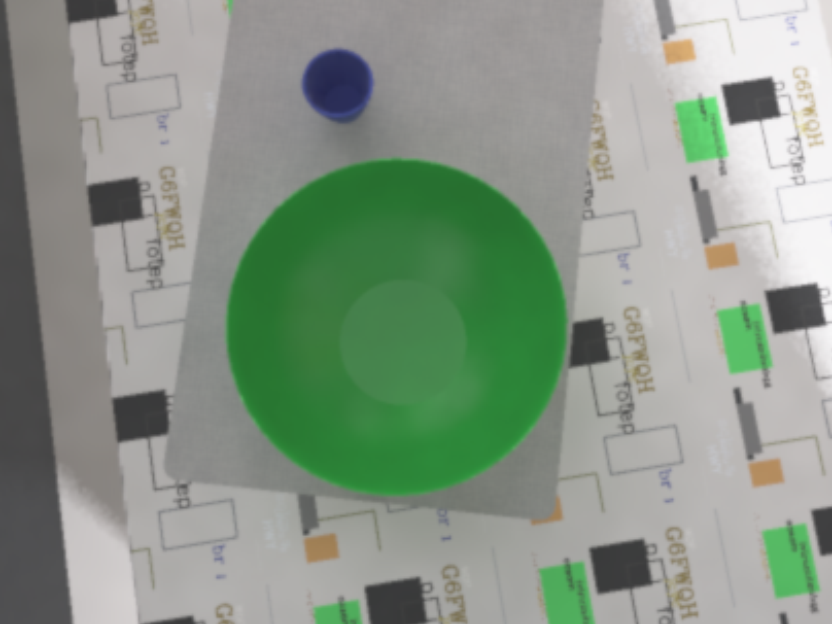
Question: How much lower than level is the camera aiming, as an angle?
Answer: About 80°

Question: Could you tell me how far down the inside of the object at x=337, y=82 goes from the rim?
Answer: About 40 mm

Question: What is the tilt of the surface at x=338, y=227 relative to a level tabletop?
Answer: About 47°

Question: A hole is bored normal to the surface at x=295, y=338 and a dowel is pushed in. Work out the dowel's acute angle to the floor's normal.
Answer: About 37°

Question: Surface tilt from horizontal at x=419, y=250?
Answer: About 33°

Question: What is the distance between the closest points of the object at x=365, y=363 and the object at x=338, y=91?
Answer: About 55 mm

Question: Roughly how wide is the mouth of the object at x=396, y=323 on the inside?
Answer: About 212 mm

